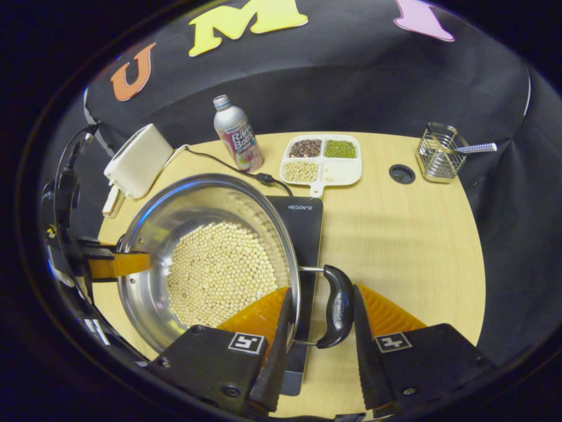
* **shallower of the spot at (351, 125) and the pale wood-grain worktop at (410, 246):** The pale wood-grain worktop at (410, 246)
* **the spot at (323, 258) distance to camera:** 25.8 centimeters
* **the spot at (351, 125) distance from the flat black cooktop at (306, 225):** 40.5 centimeters
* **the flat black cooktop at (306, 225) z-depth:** 24.5 centimeters
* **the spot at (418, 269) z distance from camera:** 20.6 centimeters
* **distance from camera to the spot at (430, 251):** 21.2 centimeters
